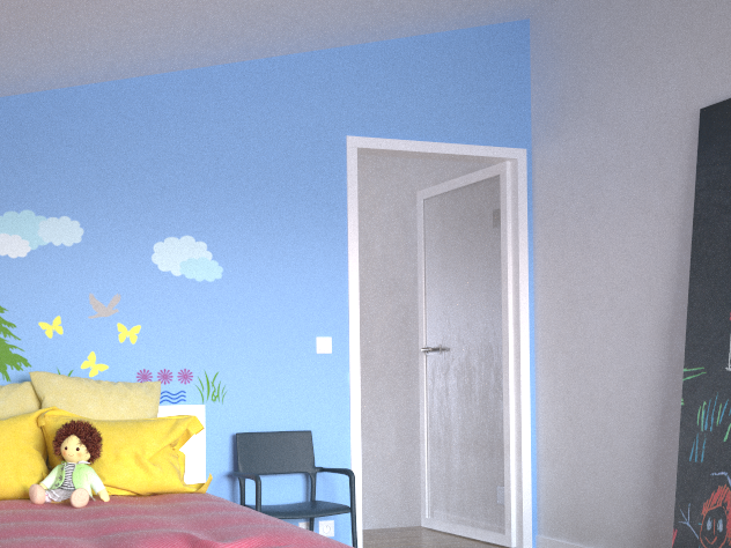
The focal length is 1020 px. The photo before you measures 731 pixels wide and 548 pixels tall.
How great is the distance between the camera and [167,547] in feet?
8.94

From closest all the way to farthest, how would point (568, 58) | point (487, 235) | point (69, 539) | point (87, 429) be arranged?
1. point (69, 539)
2. point (87, 429)
3. point (568, 58)
4. point (487, 235)

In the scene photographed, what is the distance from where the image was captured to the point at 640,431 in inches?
185

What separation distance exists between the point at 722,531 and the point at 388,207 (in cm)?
380

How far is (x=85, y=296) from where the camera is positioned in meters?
4.58

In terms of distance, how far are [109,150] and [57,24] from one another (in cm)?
100

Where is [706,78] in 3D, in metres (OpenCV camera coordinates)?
(1.40, -0.80, 4.46)

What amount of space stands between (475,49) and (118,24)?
87.0 inches

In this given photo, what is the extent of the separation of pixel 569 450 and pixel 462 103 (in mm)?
1868

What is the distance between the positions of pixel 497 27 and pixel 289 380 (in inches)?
86.6

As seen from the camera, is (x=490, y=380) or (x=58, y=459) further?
(x=490, y=380)

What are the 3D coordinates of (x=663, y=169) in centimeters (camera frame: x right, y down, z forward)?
(130, -45, 467)

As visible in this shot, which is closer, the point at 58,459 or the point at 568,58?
the point at 58,459

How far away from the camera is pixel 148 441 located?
396 centimetres

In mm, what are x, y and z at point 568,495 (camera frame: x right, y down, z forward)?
(1024, 1119, 5180)

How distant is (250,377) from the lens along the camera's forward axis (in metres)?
4.86

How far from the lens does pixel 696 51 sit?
14.8 feet

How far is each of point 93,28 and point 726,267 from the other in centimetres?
261

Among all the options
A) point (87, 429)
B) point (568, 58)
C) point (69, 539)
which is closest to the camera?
point (69, 539)

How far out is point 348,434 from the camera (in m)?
5.04

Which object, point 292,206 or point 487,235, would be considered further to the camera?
point 487,235

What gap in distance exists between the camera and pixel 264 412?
4872 mm

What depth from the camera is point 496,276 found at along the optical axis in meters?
5.67
